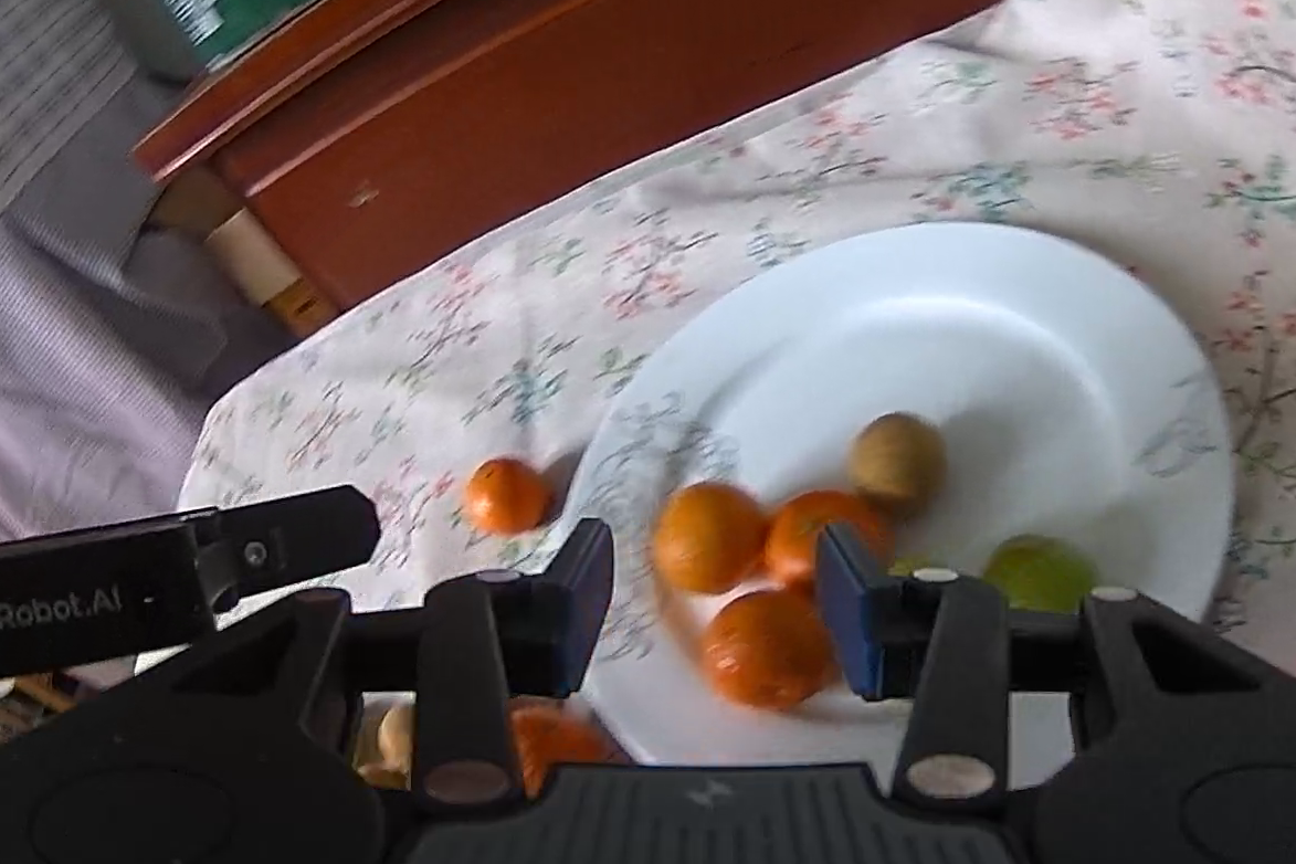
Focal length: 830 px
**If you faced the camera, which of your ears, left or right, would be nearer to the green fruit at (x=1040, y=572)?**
left

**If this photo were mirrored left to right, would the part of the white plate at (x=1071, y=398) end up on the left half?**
yes

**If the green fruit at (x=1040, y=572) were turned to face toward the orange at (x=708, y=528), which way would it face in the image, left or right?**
left

